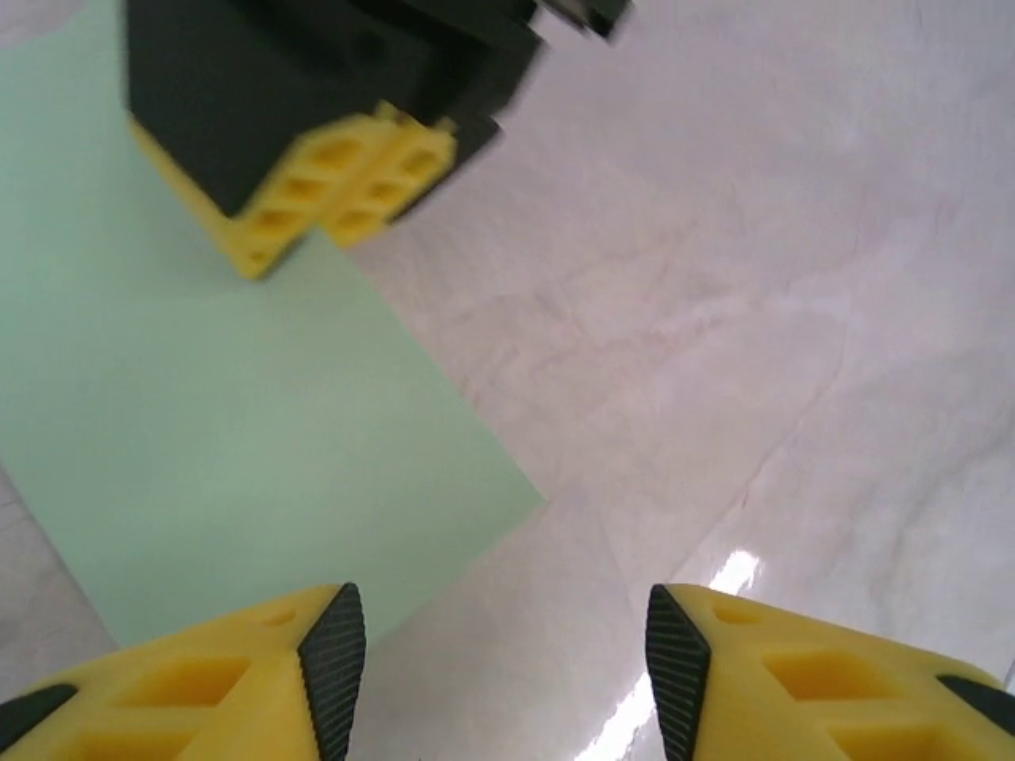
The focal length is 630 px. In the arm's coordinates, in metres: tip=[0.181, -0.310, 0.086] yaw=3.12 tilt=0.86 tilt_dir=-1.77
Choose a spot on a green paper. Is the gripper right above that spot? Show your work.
Green paper: at (224, 443)
Where the gripper would land: (446, 626)
Offset right in the image ≈ -0.059 m
Offset up in the image ≈ 0.045 m
Image right, in the arm's axes = (cos(yaw), sin(yaw)) = (cos(3.12), sin(3.12)) = (-1.000, 0.022)
Image up, in the arm's axes = (-sin(yaw), cos(yaw)) = (-0.022, -1.000)
Move = offset right × image right + offset up × image up = -0.059 × (-1.000, 0.022) + 0.045 × (-0.022, -1.000) = (0.058, -0.046) m
New position = tip + move = (0.181, -0.310) + (0.058, -0.046) = (0.239, -0.356) m
Length of the move = √(0.058² + (-0.046)²) = 0.074 m
Lined up (within 0.02 m)? 0.074 ≥ 0.02, so no
